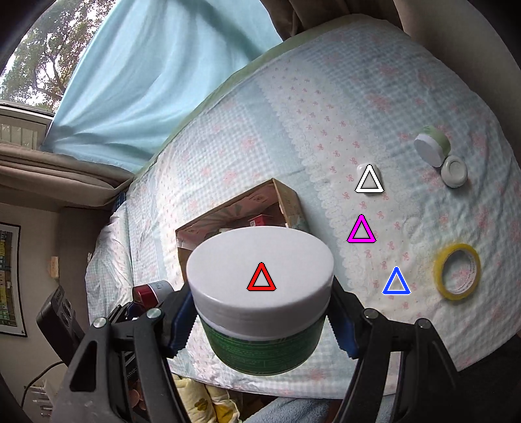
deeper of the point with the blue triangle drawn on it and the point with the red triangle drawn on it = point with the blue triangle drawn on it
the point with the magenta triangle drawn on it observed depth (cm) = 33.3
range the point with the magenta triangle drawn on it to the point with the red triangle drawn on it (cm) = 31.4
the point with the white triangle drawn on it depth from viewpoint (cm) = 31.6
